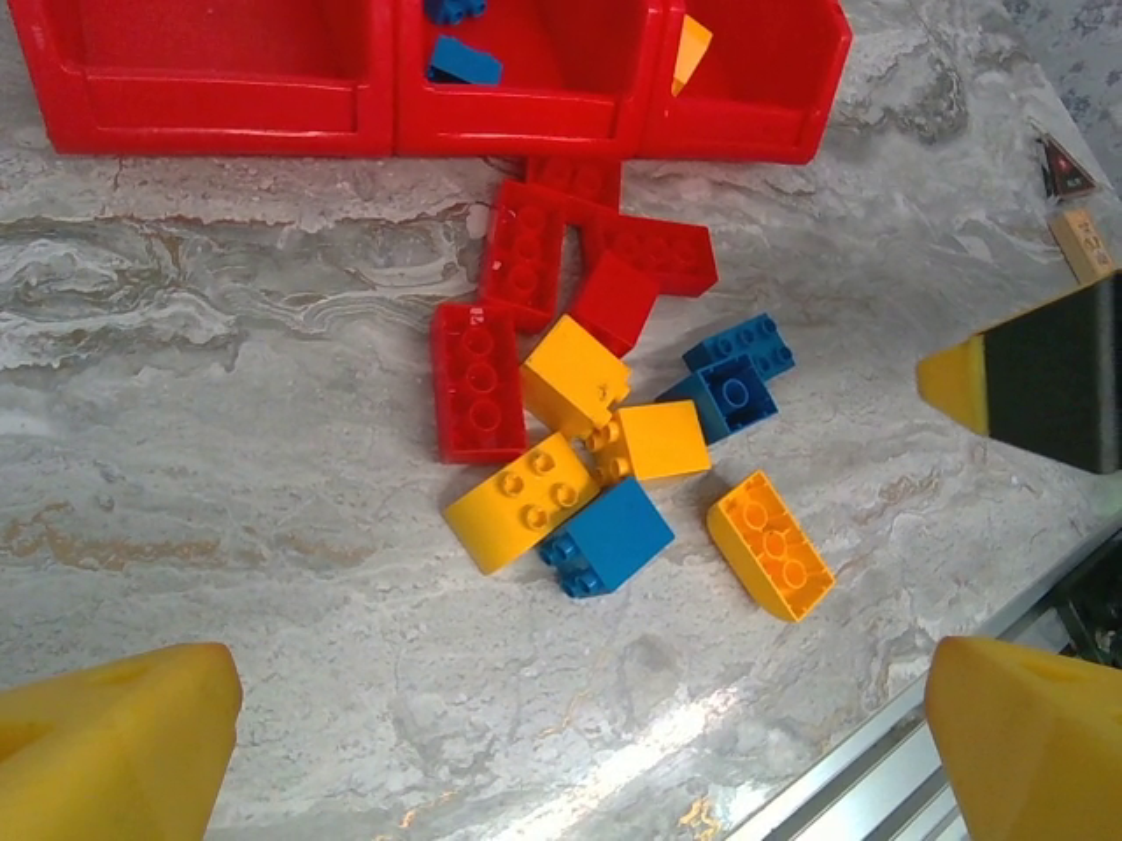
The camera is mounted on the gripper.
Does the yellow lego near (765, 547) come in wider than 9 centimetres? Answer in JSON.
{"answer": false}
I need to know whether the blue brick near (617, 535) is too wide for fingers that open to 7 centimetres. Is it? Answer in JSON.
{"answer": false}
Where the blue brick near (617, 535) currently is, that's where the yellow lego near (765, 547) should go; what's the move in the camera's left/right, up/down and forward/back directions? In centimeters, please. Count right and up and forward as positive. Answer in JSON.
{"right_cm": -6.9, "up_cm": 1.2, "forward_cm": -3.8}
